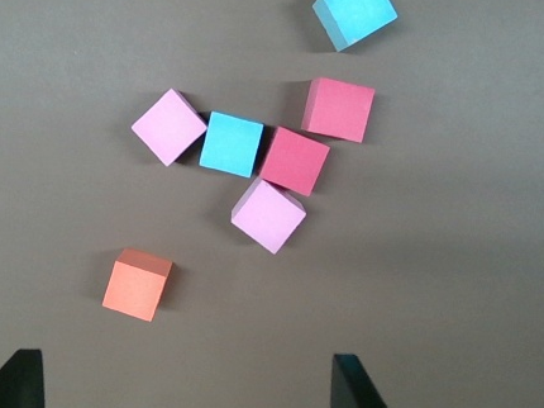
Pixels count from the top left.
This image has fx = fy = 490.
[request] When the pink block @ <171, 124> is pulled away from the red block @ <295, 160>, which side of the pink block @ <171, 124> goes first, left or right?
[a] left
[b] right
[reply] [a] left
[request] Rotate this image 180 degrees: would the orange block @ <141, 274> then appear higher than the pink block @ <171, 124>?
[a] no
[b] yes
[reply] [b] yes
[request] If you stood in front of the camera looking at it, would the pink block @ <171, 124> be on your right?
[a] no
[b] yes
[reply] [b] yes
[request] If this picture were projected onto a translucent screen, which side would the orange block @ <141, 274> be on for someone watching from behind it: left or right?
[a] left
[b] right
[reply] [b] right
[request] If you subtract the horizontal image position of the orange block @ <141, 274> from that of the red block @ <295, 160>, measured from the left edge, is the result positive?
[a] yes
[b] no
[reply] [a] yes
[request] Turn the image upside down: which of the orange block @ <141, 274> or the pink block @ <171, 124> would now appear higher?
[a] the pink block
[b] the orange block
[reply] [b] the orange block
